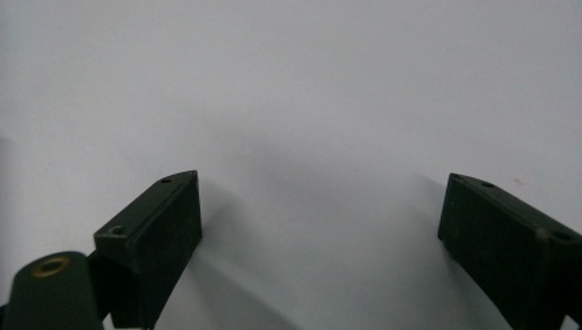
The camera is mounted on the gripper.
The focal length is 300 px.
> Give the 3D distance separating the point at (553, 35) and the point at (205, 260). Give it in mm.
193
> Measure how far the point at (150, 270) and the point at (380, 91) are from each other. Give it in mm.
111
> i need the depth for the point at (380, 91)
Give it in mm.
130
